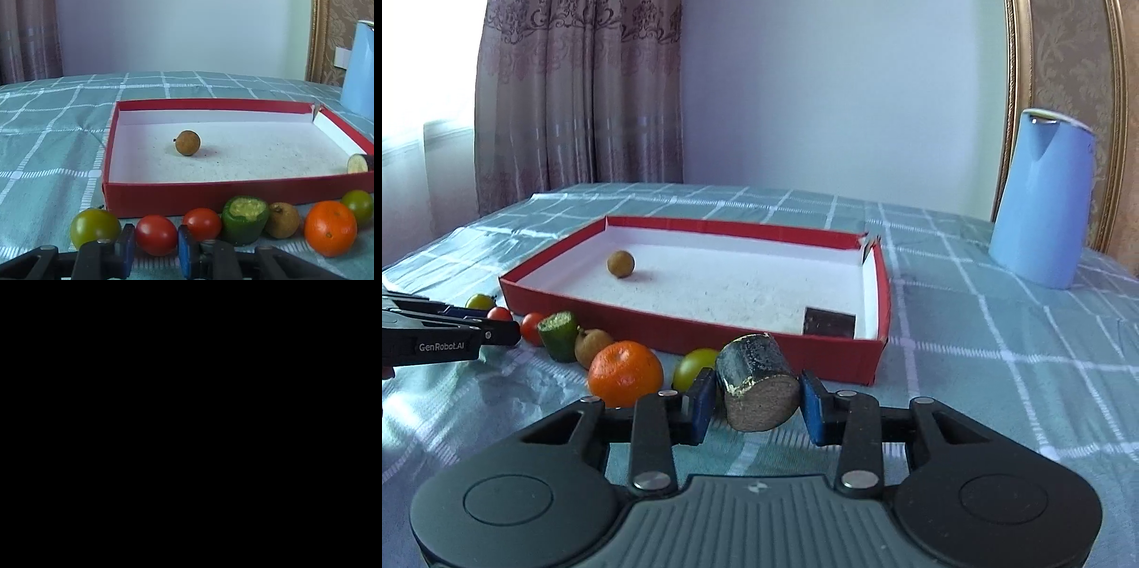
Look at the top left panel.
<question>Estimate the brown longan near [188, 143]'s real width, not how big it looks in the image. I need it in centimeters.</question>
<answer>I'd put it at 2.7 centimeters.</answer>
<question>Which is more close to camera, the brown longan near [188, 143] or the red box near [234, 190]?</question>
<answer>Closer: the red box</answer>
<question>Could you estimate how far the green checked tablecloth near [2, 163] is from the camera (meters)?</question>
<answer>Depth: 0.267 meters.</answer>
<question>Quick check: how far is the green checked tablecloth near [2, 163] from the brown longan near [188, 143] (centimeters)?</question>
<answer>Somewhere around 21.6 centimeters.</answer>
